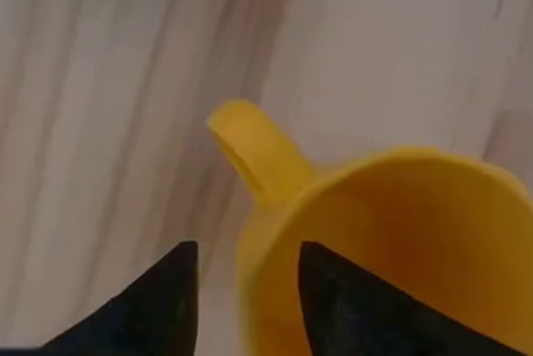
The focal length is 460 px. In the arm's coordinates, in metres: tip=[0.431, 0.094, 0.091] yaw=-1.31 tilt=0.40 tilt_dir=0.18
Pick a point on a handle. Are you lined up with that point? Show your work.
Handle: at (276, 170)
Spot straight below the gripper: (232, 241)
Gap right in the picture ≈ 0.008 m
Gap up in the picture ≈ 0.025 m
Picture right, in the arm's axes = (cos(yaw), sin(yaw)) = (cos(-1.31), sin(-1.31)) = (0.258, -0.966)
Picture up, in the arm's axes = (-sin(yaw), cos(yaw)) = (0.966, 0.258)
Move = gap right * picture right + gap up * picture up = 0.008 * (0.258, -0.966) + 0.025 * (0.966, 0.258) = (0.026, -0.001) m
Target = tip + move = (0.431, 0.094) + (0.026, -0.001) = (0.457, 0.093) m
Length of the move = sqrt(0.026^2 + (-0.001)^2) = 0.026 m
Lined up (within 0.02 m)? 0.026 >= 0.02, so no
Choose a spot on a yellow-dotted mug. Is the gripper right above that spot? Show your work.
Yellow-dotted mug: at (419, 211)
Spot straight below the gripper: (232, 241)
Gap right in the picture ≈ 0.064 m
Gap up in the picture ≈ 0.014 m
Picture right, in the arm's axes = (cos(yaw), sin(yaw)) = (cos(-1.31), sin(-1.31)) = (0.258, -0.966)
Picture up, in the arm's axes = (-sin(yaw), cos(yaw)) = (0.966, 0.258)
Move = gap right * picture right + gap up * picture up = 0.064 * (0.258, -0.966) + 0.014 * (0.966, 0.258) = (0.030, -0.058) m
Target = tip + move = (0.431, 0.094) + (0.030, -0.058) = (0.461, 0.036) m
Length of the move = sqrt(0.030^2 + (-0.058)^2) = 0.065 m
Lined up (within 0.02 m)? 0.065 >= 0.02, so no
